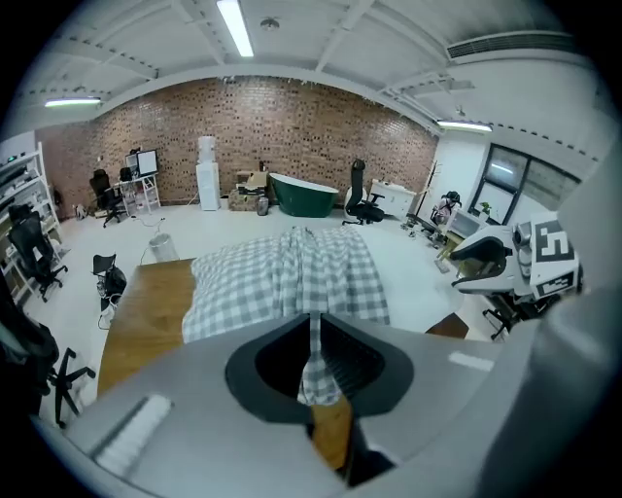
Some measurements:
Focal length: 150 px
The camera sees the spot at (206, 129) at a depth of 2.0 meters.
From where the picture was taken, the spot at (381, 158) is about 3.4 meters away.
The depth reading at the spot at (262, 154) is 2.6 meters.
